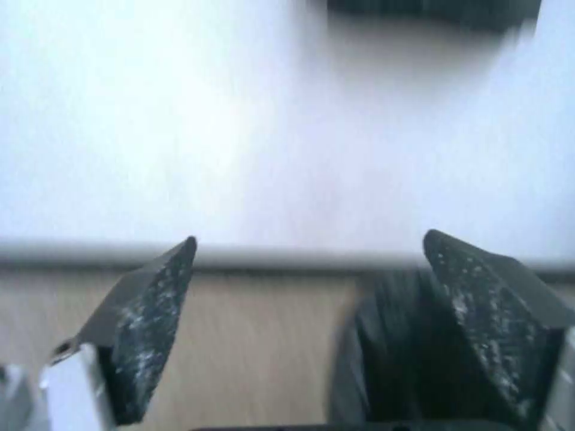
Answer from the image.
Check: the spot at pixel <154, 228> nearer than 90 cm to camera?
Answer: yes
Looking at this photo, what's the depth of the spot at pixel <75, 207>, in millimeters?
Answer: around 509 mm
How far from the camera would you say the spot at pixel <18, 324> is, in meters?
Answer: around 0.487 m
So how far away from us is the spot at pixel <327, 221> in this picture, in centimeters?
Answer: around 53.3 cm
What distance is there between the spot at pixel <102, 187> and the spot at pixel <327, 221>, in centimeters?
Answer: around 39.3 cm
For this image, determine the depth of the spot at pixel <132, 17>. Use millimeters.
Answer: around 374 mm
